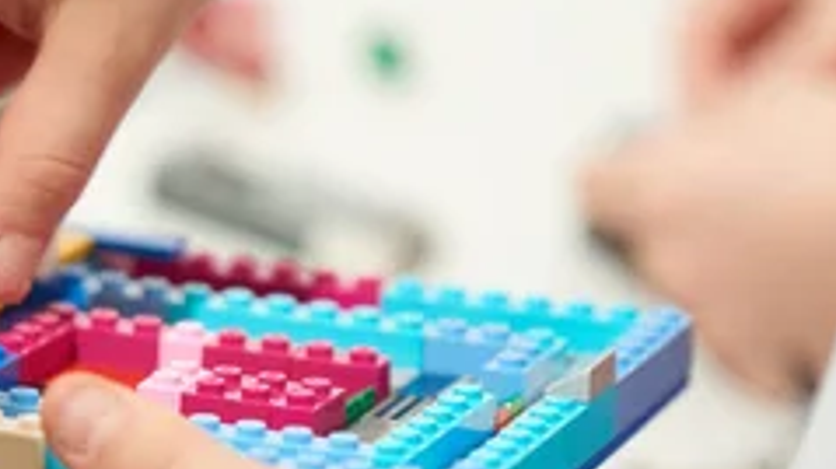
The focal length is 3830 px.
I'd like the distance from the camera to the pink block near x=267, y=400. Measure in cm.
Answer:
69 cm
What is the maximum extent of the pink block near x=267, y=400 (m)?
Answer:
0.03 m
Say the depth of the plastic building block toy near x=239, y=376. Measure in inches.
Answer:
28 in
